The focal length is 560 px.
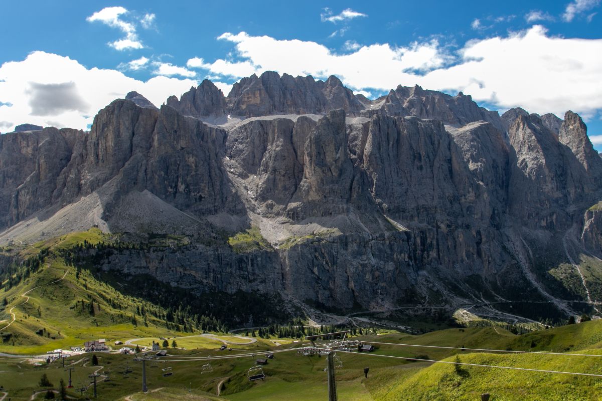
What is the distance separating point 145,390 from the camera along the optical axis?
76938 millimetres

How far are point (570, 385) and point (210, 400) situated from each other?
42690 millimetres

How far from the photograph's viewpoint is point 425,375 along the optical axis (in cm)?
7069

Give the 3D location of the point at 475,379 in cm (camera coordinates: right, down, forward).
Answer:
(2029, 2081, 6519)

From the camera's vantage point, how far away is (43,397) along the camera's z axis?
79.7m

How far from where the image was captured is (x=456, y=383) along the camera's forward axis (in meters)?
65.3

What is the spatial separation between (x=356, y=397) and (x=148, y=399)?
27047 mm

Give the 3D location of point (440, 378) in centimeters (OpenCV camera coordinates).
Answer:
(1661, 2127, 6681)

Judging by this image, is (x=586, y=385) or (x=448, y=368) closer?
(x=586, y=385)

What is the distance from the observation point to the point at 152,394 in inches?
2790

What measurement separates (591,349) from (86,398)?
66.9 meters

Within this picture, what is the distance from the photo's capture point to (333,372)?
52.7 m

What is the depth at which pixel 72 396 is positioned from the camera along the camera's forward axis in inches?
3130

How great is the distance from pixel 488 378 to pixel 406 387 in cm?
1076

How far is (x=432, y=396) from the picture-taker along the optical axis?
65.0 m

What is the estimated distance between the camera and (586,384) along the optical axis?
5725 cm

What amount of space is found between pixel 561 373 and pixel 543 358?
787 centimetres

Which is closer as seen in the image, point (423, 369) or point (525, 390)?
point (525, 390)

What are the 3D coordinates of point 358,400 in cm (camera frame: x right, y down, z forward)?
(756, 2608, 7306)

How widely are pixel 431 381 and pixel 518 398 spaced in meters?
11.4
